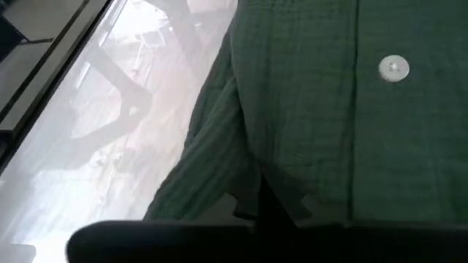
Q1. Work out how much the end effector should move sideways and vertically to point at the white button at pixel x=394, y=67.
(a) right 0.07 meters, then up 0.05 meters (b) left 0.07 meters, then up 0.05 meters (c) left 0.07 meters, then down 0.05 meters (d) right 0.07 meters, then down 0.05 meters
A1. (a)

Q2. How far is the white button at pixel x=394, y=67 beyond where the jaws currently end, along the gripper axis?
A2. 0.02 meters

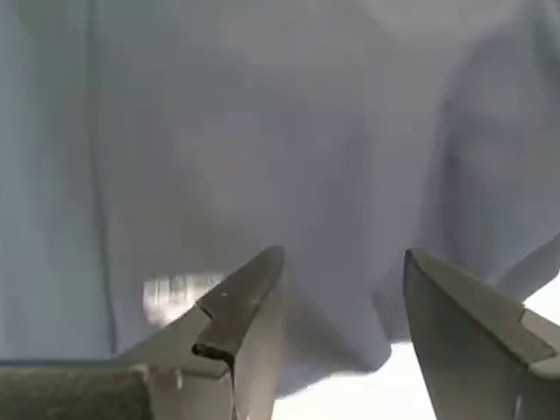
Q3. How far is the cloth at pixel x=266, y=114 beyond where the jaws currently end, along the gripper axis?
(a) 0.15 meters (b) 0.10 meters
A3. (b)

